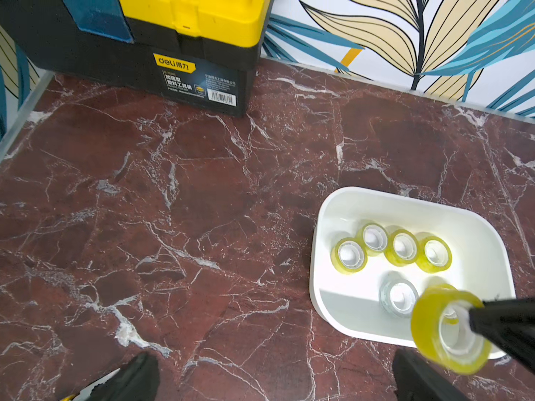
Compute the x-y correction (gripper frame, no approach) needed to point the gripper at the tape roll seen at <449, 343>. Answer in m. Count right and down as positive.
(0.112, 0.051)
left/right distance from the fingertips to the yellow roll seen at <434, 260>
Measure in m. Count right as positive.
0.228
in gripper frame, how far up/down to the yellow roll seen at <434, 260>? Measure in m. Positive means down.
0.122
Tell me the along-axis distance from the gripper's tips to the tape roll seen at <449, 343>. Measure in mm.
47
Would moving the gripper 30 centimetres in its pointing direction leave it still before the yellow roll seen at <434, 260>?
No.
